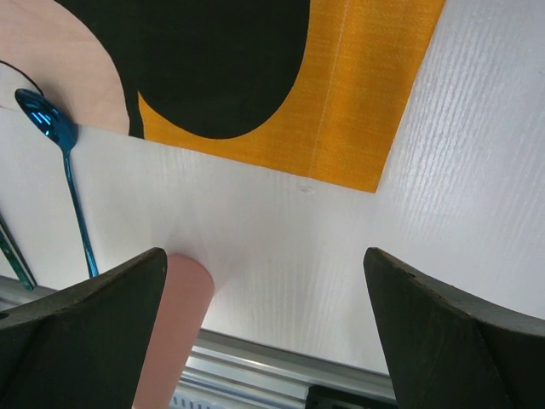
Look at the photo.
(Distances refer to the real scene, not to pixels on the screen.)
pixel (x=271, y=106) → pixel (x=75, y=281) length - 11.6 in
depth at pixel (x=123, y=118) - 9.6 in
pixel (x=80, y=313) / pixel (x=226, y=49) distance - 6.8 in
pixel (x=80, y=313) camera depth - 3.2 in
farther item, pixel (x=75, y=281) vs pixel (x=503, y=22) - pixel (x=75, y=281)
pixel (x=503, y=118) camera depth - 7.3 in
